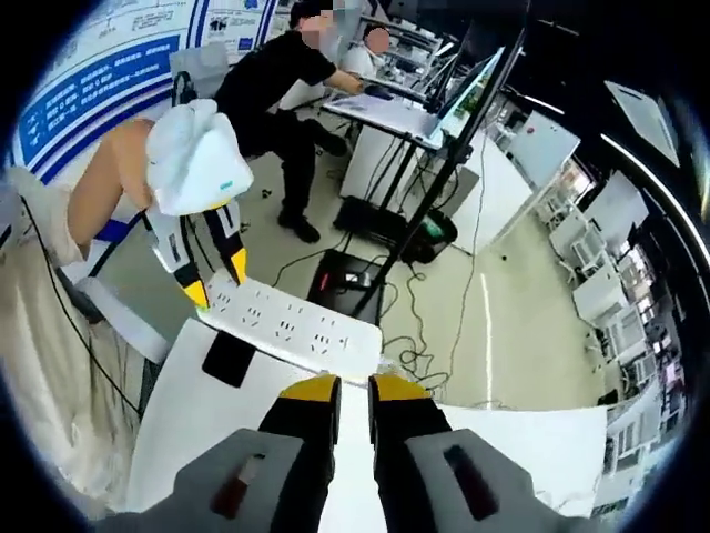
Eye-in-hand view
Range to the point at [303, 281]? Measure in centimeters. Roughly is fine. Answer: It's 118 cm away.
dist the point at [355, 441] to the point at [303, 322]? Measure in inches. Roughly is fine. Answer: Best guess: 6 in.
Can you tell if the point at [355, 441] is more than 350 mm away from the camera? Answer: Nope
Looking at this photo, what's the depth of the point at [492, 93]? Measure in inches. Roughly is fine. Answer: It's 15 in away.
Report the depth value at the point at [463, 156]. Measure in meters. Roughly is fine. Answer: About 0.53 m from the camera.
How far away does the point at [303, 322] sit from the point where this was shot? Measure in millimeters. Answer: Estimated at 260 mm.
